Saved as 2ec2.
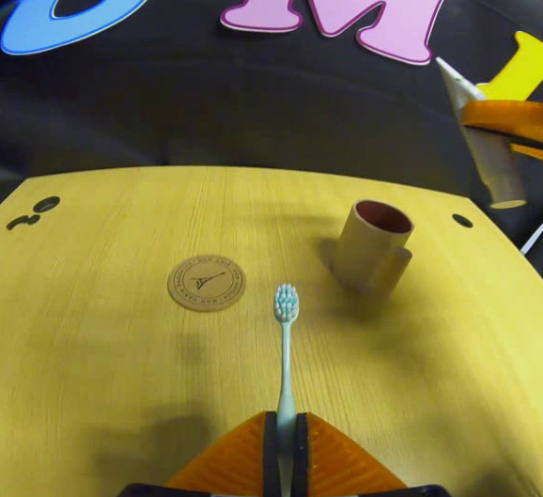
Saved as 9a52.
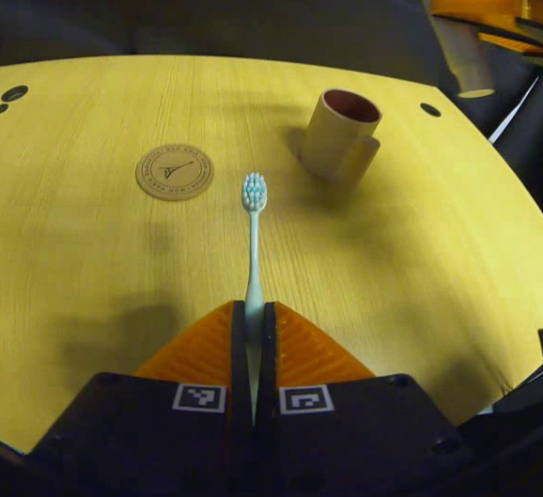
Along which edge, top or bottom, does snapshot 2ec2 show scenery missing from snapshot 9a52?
Top.
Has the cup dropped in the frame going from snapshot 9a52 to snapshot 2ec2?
Yes.
